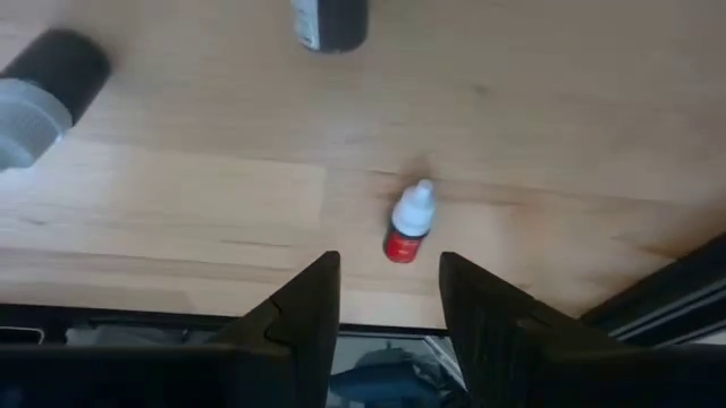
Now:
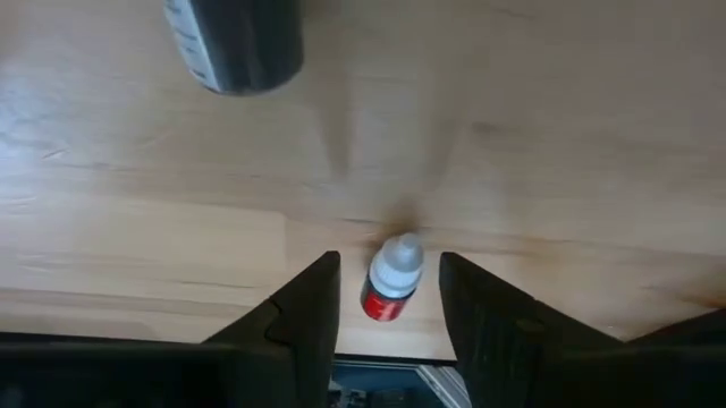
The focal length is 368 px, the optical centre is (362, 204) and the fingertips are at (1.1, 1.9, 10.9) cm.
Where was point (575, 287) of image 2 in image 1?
[558, 239]
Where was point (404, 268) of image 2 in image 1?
[421, 206]
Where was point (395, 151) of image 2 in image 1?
[416, 109]
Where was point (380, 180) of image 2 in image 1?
[403, 135]
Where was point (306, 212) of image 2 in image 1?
[342, 165]
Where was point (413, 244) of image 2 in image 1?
[428, 186]
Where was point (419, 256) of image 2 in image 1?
[432, 200]
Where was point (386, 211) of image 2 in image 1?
[405, 164]
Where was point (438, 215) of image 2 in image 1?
[447, 167]
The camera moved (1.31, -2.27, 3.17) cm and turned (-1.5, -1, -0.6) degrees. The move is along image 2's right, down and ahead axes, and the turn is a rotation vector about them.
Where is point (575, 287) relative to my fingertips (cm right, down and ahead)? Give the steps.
Same point in image 1: (558, 239)
Lens distortion: small
With the camera's turn undone = (558, 239) rotated by (1.5, 1, 0.6) degrees = (566, 232)
Shift in y = 232 − 287 = -55 px
Pixels from centre = 232 − 204 = 28 px
Depth = (focal length × move down − pixels from centre × move ahead) ÷ shift = (368 × (-2.27) − 28 × 3.17) ÷ (-55) = (-835.36 − 88.76) ÷ (-55) = -924.12 ÷ (-55) = 16.8 cm
Right of the camera = (x − centre x) × depth ÷ focal length = (575 − 362) × 16.8 ÷ 368 = 9.7 cm
Down from the camera = (y − centre y) × depth ÷ focal length = (287 − 204) × 16.8 ÷ 368 = 3.8 cm
Offset = (right, down, depth) − fingertips = (9.7, 3.8, 16.8) − (1.1, 1.9, 10.9) = (8.6, 1.9, 5.9) cm
If I closed now, would that point be between the fingertips? no
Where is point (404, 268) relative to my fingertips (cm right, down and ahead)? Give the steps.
Same point in image 1: (421, 206)
Lens distortion: small
With the camera's turn undone = (421, 206) rotated by (1.5, 1, 0.6) degrees = (428, 197)
Shift in y = 197 − 268 = -71 px
Pixels from centre = 197 − 204 = -7 px
Depth = (focal length × move down − pixels from centre × move ahead) ÷ shift = (368 × (-2.27) − (-7) × 3.17) ÷ (-71) = (-835.36 − (-22.19)) ÷ (-71) = -813.17 ÷ (-71) = 11.5 cm
Right of the camera = (x − centre x) × depth ÷ focal length = (404 − 362) × 11.5 ÷ 368 = 1.3 cm
Down from the camera = (y − centre y) × depth ÷ focal length = (268 − 204) × 11.5 ÷ 368 = 2.0 cm
Offset = (right, down, depth) − fingertips = (1.3, 2.0, 11.5) − (1.1, 1.9, 10.9) = (0.2, 0.1, 0.6) cm
If I closed now, would that point be between the fingertips? yes
